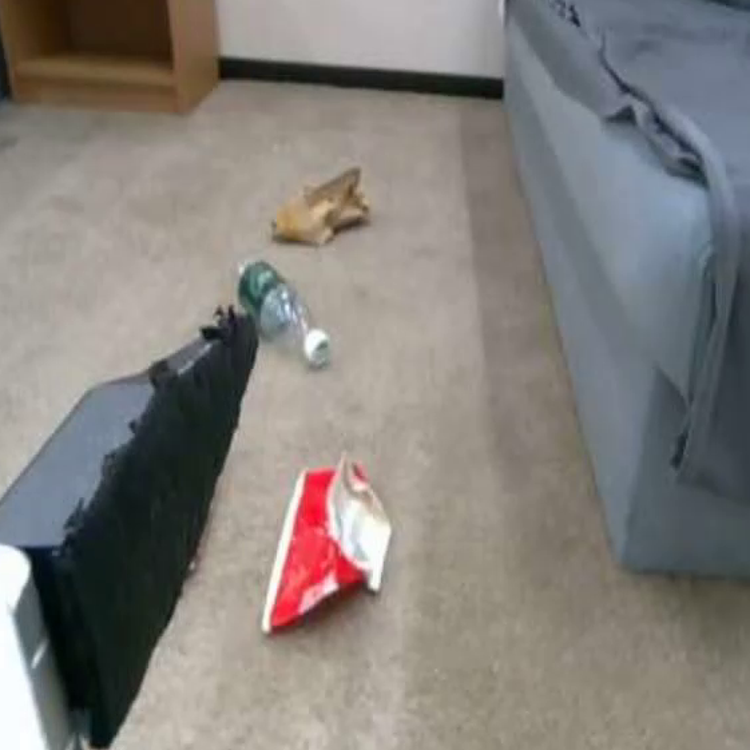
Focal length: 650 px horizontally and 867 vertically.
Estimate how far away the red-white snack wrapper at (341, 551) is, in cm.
59.5
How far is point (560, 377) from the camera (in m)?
0.89
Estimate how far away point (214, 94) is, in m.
1.75
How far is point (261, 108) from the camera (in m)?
1.68
